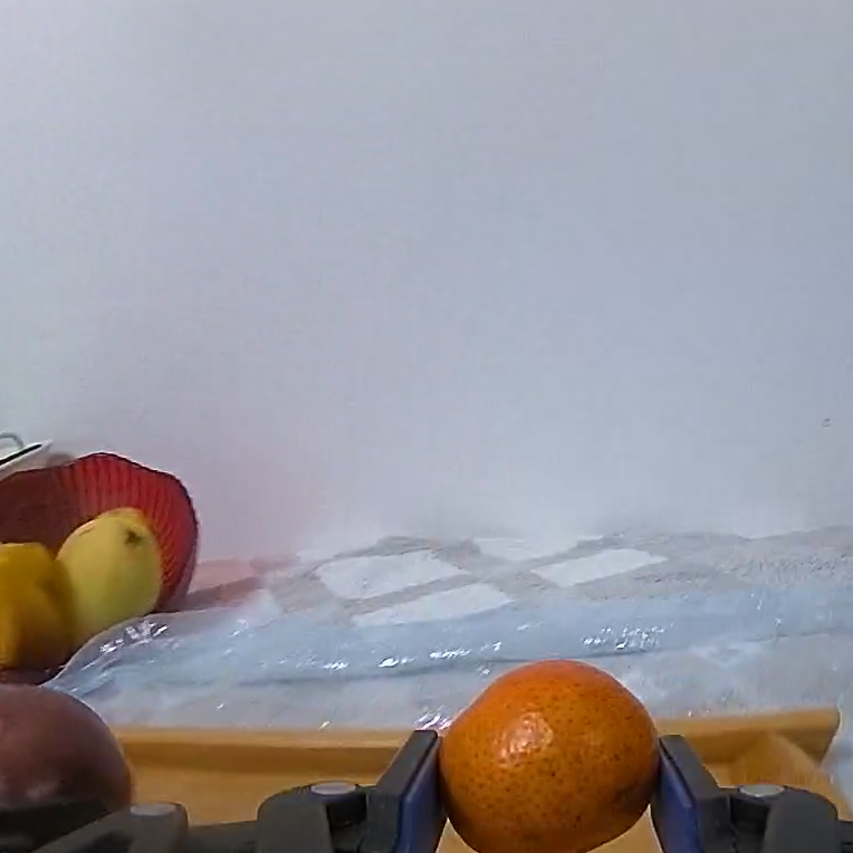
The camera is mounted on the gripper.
Planning a pinch grasp on the small mandarin at column 549, row 762: how wide is it? Use centimetres. Number only.

3.5

The small mandarin at column 549, row 762 — depth? Use centimetres. Number only.

12.1

